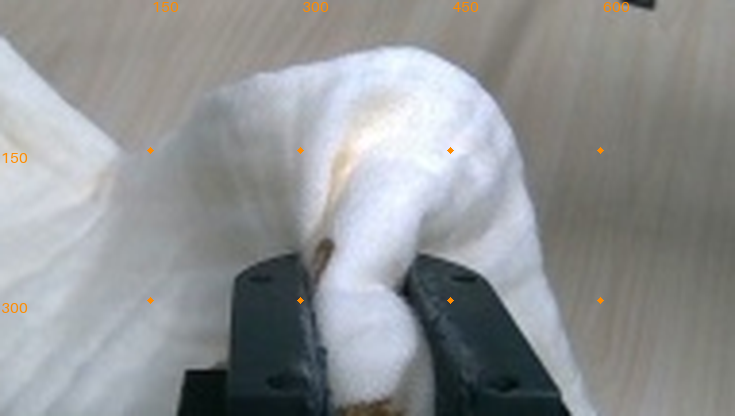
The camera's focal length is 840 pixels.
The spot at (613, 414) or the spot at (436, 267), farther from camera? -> The spot at (613, 414)
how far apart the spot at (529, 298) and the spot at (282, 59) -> 14.4in
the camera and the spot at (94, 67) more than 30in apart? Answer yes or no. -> No
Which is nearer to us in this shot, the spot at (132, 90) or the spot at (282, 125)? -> The spot at (282, 125)
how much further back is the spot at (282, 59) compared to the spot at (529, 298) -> 13.6in
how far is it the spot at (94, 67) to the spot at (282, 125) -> 13.6in
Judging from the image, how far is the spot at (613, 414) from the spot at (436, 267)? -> 10.8in
